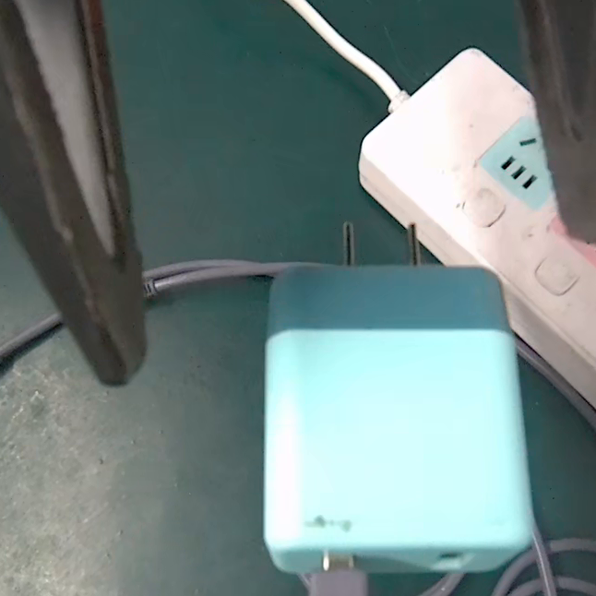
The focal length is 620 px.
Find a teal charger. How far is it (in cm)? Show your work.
Pixel: (394, 436)
Opposite edges: (265, 420), (521, 418)
Size in the image = sqrt((521 - 265)**2 + (420 - 418)**2) = 256 px
True size ~ 3.8 cm
Distance = focal length * true size / size in the image = 620 * 3.8 / 256 = 9.2 cm
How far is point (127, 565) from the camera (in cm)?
25.9
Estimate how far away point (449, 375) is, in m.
0.09
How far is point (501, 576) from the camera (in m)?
0.26
